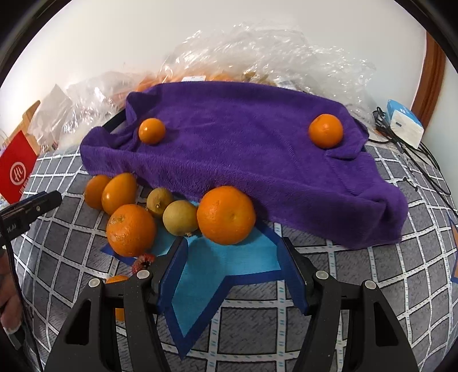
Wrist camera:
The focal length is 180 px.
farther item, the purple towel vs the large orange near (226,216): the purple towel
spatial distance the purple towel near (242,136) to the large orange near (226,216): 5 inches
